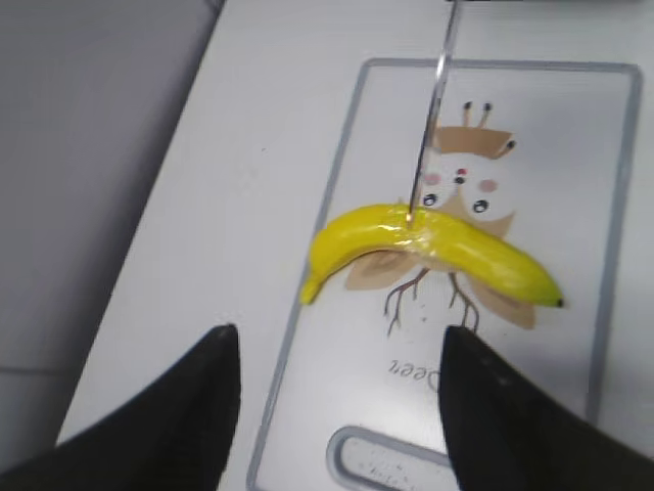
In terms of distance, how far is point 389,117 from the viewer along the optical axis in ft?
1.352

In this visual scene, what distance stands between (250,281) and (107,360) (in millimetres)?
153

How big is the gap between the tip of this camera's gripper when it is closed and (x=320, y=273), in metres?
0.251

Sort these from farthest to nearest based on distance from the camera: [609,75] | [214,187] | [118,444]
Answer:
1. [214,187]
2. [609,75]
3. [118,444]

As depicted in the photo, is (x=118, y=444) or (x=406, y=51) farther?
(x=406, y=51)

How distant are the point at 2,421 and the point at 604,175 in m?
0.549

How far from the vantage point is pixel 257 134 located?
0.460 metres

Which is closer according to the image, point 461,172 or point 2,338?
point 461,172

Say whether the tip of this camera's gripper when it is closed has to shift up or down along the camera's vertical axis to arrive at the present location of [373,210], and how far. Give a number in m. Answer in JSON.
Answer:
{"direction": "up", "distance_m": 0.048}

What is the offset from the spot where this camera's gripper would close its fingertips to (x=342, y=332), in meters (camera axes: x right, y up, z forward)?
(0.007, -0.045, 0.259)

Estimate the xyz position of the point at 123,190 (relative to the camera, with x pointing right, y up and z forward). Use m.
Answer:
(-0.210, 0.040, 0.510)

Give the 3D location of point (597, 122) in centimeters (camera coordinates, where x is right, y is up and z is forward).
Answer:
(18.9, 7.7, 35.9)

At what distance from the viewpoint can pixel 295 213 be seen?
0.425 m

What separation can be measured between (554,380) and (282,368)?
192mm

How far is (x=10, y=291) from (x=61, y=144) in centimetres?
13.6

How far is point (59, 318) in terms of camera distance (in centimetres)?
48.9

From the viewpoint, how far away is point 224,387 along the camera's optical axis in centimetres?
9.5

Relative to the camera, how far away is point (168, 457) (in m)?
0.069

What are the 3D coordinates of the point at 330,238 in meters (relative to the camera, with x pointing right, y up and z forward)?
(0.000, -0.006, 0.366)

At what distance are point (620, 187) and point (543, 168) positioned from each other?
0.167 feet

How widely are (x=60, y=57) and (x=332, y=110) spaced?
237mm

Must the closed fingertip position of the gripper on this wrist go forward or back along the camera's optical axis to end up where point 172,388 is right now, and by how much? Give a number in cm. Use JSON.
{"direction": "back", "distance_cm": 3.2}

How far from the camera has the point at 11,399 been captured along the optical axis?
0.468 meters

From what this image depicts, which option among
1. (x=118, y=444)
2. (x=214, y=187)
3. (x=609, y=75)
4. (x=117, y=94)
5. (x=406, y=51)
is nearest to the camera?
(x=118, y=444)

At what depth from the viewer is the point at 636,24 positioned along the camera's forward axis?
0.370 metres

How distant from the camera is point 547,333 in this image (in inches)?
13.03
